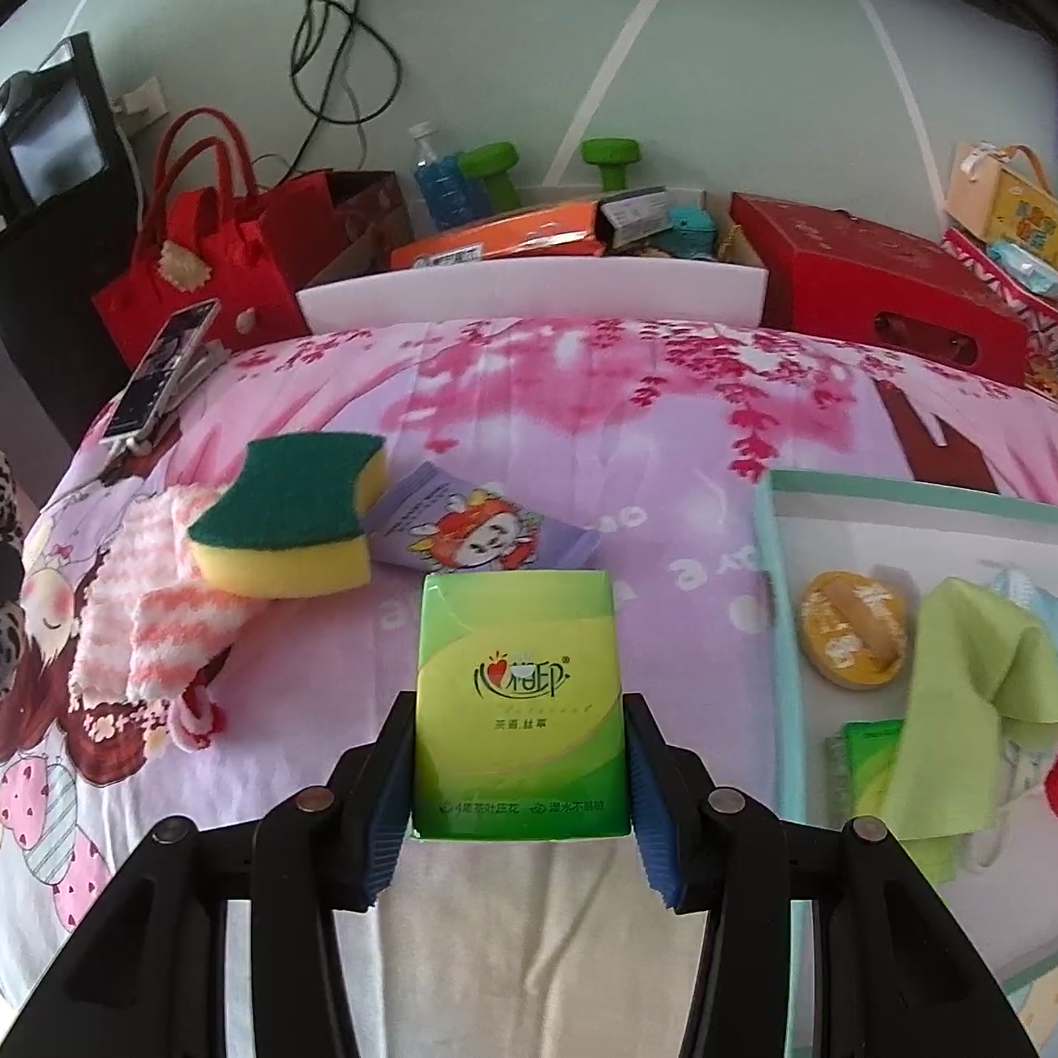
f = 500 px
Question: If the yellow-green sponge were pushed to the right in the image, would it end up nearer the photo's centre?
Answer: yes

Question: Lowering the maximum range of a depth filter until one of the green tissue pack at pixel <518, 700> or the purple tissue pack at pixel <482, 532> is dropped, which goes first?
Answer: the purple tissue pack

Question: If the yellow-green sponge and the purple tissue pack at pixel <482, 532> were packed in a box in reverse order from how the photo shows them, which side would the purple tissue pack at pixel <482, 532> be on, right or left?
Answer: left

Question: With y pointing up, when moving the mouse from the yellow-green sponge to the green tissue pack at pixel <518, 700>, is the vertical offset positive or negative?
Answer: negative

